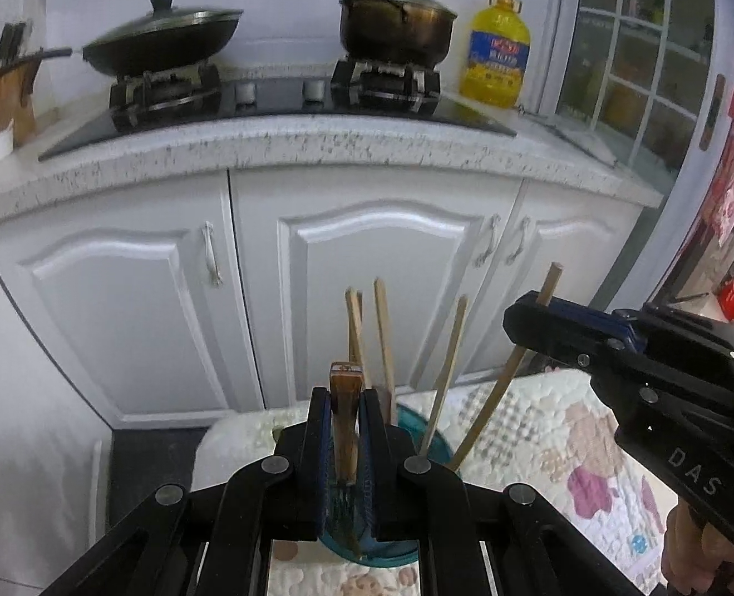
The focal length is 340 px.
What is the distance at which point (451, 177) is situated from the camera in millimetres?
471

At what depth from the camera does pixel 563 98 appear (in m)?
0.849

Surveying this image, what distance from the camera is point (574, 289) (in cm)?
77.8

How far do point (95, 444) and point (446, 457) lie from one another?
84.2 cm

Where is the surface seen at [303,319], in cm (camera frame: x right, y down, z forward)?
(-11.3, 3.8, 59.8)

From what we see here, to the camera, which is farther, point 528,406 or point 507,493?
point 528,406

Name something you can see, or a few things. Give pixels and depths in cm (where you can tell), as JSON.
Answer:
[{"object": "fork", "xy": [345, 445], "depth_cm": 11.7}, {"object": "yellow oil bottle", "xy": [497, 50], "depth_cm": 68.6}, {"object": "teal cup", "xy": [394, 549], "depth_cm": 19.1}, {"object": "wok", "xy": [163, 45]}, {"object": "quilted patterned cloth", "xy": [570, 445], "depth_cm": 38.0}, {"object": "pot", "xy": [397, 23]}]

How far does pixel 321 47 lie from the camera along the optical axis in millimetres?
729

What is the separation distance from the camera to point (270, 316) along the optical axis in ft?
1.877

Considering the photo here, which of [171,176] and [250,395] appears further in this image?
[250,395]

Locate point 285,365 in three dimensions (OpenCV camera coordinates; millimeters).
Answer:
(-166, 137, 677)

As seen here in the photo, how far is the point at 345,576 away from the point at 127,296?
1.632 feet

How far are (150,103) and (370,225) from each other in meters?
0.454

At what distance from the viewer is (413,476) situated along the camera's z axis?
0.240 feet

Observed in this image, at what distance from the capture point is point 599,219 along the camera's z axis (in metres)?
0.613

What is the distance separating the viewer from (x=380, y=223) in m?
0.500

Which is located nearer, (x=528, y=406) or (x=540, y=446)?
(x=540, y=446)

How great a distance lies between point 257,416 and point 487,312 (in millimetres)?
542
